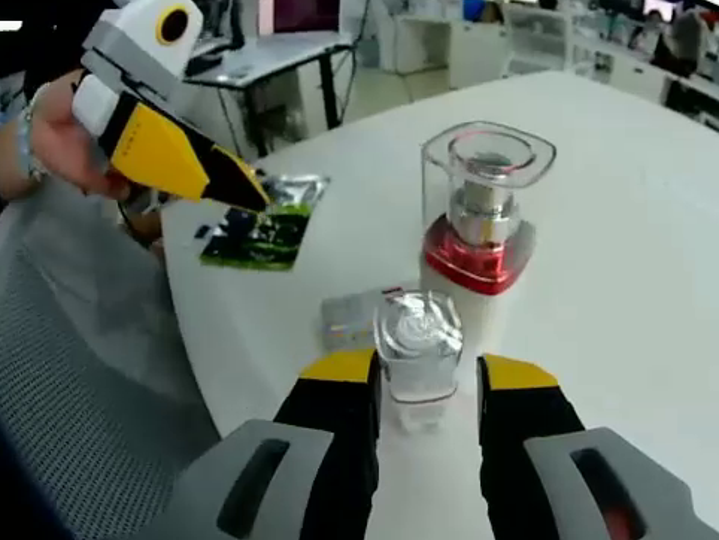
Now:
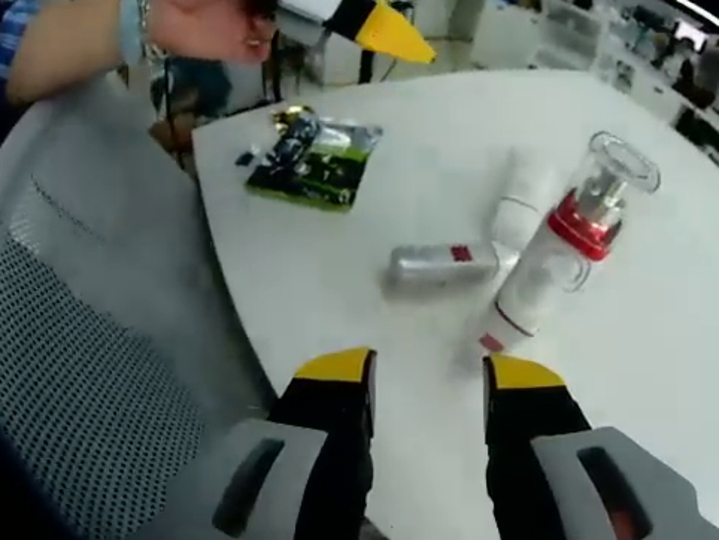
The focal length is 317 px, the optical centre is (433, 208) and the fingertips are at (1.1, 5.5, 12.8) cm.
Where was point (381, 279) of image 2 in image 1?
[321, 333]
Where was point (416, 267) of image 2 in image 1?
[343, 319]
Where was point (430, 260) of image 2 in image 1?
[358, 308]
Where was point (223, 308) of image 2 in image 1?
[185, 381]
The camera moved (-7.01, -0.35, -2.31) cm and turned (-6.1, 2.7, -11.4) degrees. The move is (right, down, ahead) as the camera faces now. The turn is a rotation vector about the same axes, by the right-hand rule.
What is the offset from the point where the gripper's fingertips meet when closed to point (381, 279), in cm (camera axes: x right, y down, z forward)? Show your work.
In image 1: (321, 333)
Lens distortion: too large to triangulate
Depth: about 24.7 cm
Right of the camera: about -4.2 cm
Down from the camera: about 5.7 cm
From the fingertips = (right, down, depth) - fingertips = (-4.2, 5.7, 24.7) - (1.1, 5.5, 12.8) = (-5.3, 0.2, 11.9) cm
Between the fingers? no
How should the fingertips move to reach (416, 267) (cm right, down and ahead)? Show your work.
In image 1: (343, 319)
Lens distortion: too large to triangulate
Depth: about 22.8 cm
Right of the camera = (x - centre x) * depth / focal length = (416 - 433) * 22.8 / 317 = -1.2 cm
Down from the camera = (y - centre y) * depth / focal length = (267 - 208) * 22.8 / 317 = 4.2 cm
From the fingertips = (right, down, depth) - fingertips = (-1.2, 4.2, 22.8) - (1.1, 5.5, 12.8) = (-2.3, -1.3, 10.0) cm
Between the fingers? no
